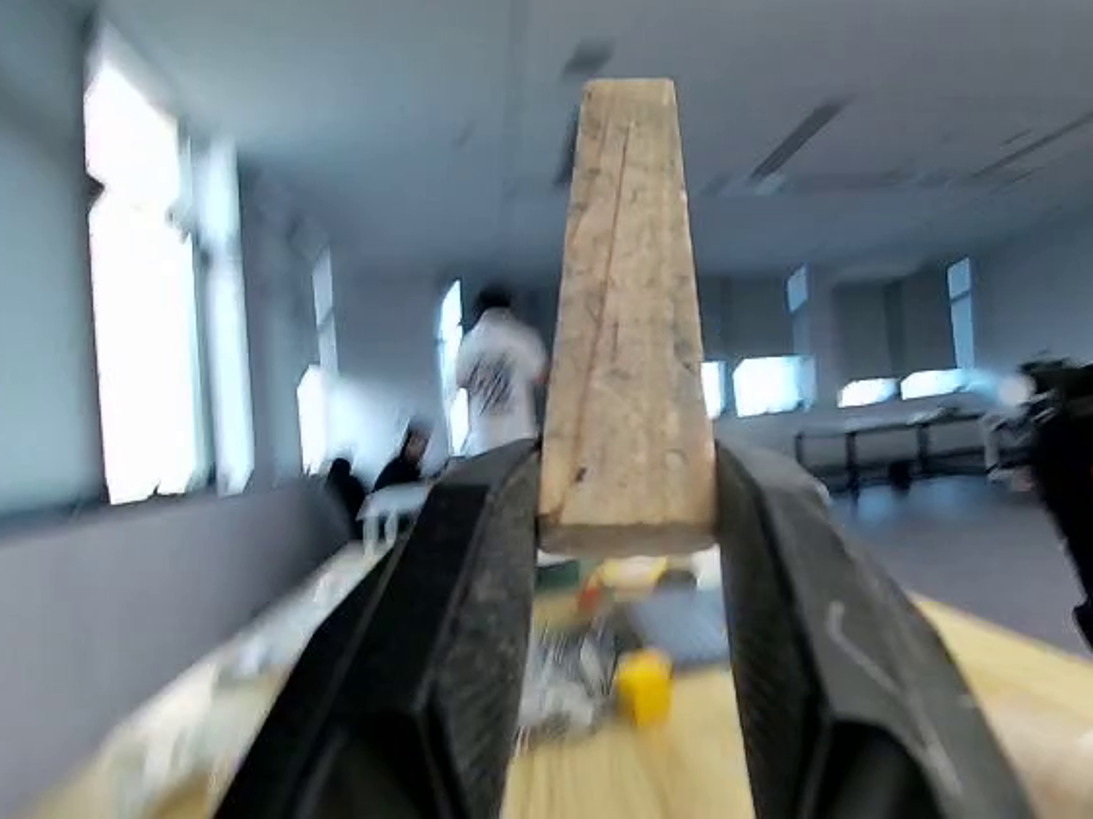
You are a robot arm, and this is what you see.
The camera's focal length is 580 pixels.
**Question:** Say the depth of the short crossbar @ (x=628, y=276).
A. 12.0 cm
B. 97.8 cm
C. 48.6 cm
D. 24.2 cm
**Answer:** A.

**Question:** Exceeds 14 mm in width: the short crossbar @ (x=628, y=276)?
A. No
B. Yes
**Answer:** B.

